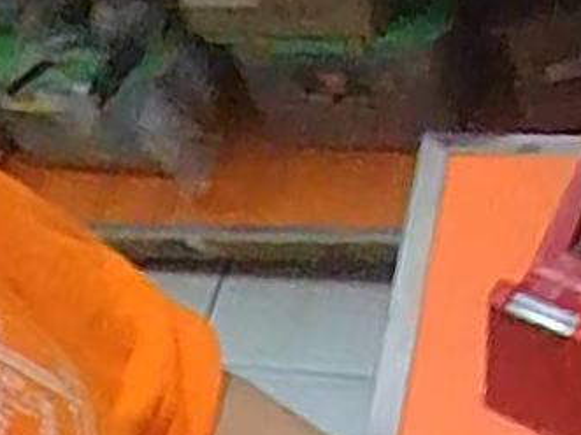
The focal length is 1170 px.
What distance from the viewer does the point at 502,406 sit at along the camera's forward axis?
0.542 meters

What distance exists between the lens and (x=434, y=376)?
0.768m

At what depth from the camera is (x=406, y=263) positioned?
59.3cm

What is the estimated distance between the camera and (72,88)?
68.1 cm

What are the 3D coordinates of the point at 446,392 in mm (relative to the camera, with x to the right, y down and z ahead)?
(104, 116, 772)

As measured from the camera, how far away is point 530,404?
53.1 centimetres

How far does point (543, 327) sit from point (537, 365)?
26 mm

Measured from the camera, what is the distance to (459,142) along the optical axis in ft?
2.186

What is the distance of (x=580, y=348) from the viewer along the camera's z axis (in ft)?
1.624

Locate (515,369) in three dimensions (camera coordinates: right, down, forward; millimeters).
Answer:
(101, 69, 520)

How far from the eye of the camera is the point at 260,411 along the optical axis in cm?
36.0

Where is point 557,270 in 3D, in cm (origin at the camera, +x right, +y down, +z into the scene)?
(12.3, 2.5, 52.8)

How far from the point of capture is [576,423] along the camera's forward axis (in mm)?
530
